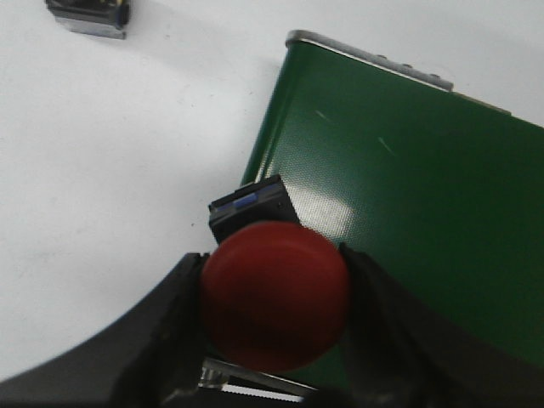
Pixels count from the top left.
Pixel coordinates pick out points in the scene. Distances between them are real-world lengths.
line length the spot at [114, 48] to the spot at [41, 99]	53 mm
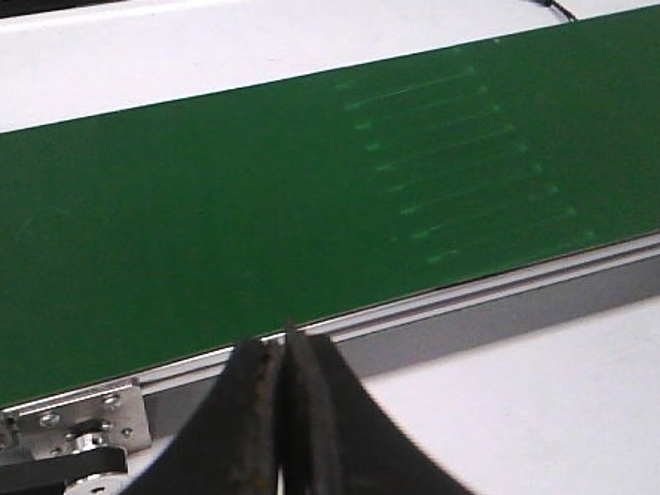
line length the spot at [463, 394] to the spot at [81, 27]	362 mm
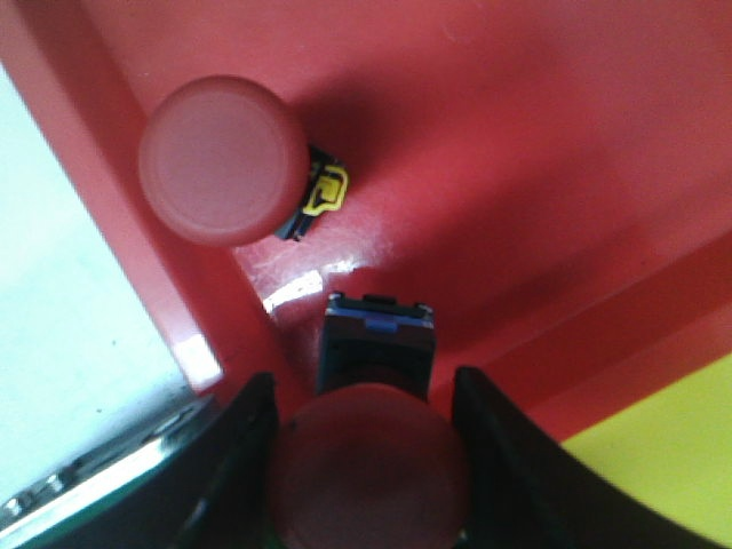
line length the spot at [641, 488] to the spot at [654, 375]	60 mm
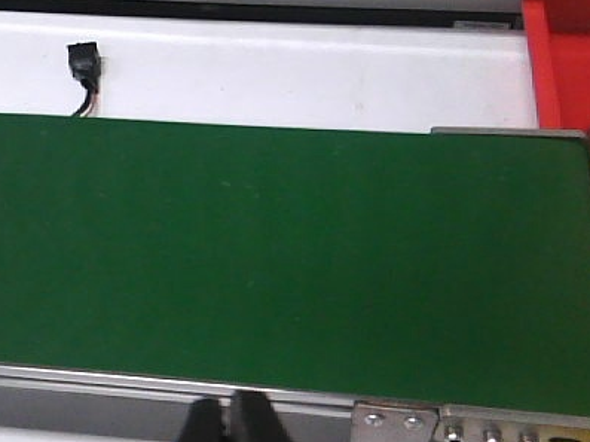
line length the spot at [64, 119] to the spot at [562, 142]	256 mm
